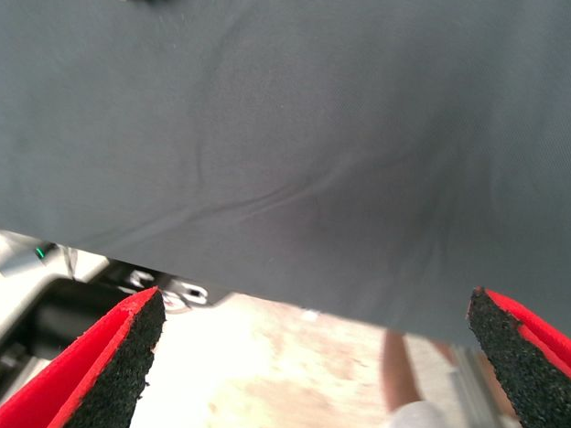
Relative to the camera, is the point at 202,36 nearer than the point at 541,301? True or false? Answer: true
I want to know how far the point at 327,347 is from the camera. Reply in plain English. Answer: The range from the camera to the point at 327,347 is 159.3 cm.
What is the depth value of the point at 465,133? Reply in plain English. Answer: The depth of the point at 465,133 is 19.7 cm.
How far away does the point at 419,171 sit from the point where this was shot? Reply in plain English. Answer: The point at 419,171 appears at a camera distance of 21.1 cm.
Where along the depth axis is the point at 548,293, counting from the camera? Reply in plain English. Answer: Seen from the camera, the point at 548,293 lies at a depth of 24.5 cm.
